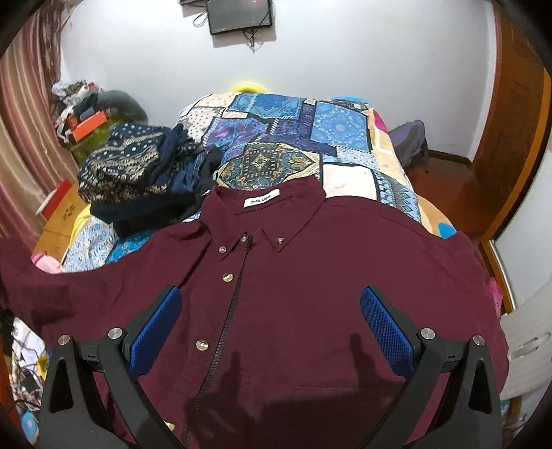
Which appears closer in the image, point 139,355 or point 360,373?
point 139,355

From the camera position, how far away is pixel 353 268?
20.6cm

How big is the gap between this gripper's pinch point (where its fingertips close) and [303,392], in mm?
96

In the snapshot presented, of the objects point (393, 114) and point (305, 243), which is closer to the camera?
point (305, 243)

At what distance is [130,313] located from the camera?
223 mm

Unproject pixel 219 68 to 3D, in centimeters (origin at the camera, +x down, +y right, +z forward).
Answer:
(-110.1, -33.0, 113.5)

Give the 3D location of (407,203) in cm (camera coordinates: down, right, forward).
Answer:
(-4.1, 22.8, 29.4)

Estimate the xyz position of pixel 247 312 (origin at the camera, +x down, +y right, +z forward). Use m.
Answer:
(0.086, -0.021, 0.208)

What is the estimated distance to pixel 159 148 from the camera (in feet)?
1.188

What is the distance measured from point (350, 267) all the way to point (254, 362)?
134 mm

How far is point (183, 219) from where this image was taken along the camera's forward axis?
0.372 metres

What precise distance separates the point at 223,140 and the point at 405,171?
4.363ft

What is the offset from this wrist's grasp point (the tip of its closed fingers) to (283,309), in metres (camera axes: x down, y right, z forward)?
(0.042, 0.014, 0.067)

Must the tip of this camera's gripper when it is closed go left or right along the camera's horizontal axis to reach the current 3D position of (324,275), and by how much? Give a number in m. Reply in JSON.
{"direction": "right", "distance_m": 0.057}

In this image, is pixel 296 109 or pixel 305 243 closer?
pixel 305 243

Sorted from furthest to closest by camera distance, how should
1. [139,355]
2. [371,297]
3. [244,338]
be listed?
[244,338] → [371,297] → [139,355]

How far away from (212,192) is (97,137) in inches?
58.03

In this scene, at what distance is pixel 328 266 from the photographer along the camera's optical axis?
0.713 feet

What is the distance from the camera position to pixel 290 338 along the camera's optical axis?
6.78 inches

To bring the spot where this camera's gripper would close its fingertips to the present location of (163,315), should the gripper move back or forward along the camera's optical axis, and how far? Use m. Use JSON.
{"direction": "back", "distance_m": 0.043}

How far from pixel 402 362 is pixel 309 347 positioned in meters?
0.113

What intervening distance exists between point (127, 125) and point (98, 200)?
201 millimetres

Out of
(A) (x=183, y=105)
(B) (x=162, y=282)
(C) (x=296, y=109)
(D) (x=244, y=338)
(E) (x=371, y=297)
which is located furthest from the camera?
(A) (x=183, y=105)

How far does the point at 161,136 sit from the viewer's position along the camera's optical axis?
401mm

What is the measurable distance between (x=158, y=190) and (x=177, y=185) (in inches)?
1.63

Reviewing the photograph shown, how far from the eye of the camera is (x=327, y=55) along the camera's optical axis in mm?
1020

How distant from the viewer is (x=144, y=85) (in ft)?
3.843
